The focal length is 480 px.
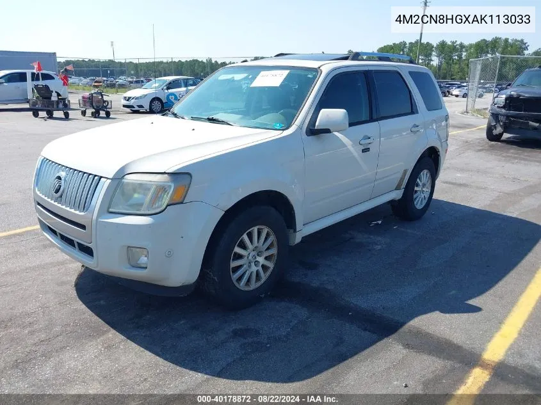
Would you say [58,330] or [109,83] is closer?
[58,330]

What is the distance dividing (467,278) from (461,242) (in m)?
1.08

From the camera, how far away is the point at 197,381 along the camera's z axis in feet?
9.70

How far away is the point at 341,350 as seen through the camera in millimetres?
3318

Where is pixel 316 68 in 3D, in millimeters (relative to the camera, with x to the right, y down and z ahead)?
(434, -1261, 4566)

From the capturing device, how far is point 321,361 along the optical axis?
3.18 m

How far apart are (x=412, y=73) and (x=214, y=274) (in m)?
3.83

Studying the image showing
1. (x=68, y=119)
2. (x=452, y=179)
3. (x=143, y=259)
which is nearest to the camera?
(x=143, y=259)

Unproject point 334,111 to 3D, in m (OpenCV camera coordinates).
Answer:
(0.54, -0.77, 4.08)

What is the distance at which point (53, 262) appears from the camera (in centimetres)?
455

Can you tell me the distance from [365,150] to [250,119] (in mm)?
1266

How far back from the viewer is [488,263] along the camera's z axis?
4.94m

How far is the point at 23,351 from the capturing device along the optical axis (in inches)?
125

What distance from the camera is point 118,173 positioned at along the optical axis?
3.25 metres

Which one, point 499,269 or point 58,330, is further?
point 499,269

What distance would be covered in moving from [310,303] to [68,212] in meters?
1.98

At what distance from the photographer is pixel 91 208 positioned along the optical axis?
328 cm

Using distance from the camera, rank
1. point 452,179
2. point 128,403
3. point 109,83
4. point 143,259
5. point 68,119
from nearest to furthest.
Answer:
point 128,403 < point 143,259 < point 452,179 < point 68,119 < point 109,83

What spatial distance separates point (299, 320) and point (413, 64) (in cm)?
398

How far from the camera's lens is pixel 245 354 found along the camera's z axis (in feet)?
10.6

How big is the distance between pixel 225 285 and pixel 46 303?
1455 millimetres

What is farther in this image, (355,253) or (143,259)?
(355,253)

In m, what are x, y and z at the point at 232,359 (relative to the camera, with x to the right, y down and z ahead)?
(-0.25, 1.03, 3.19)
